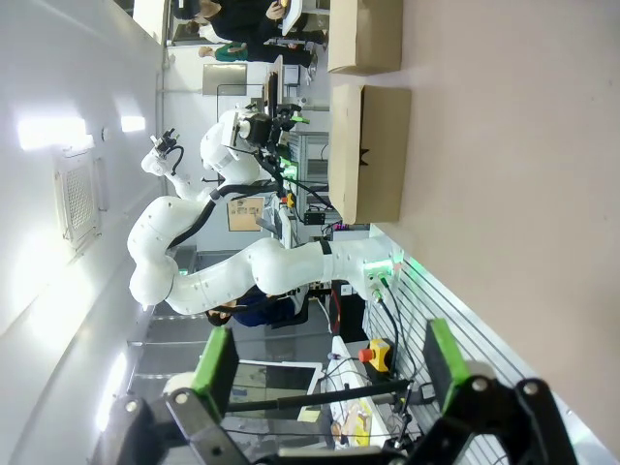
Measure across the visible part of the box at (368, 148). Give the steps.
Actual size: about 25.2 cm
Opposite edges: (364, 223), (372, 87)
Apparent size = sqrt((372 - 364)^2 + (223 - 87)^2) = 136 px
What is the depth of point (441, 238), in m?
0.488
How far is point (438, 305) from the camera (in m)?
0.736
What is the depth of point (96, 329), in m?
2.876
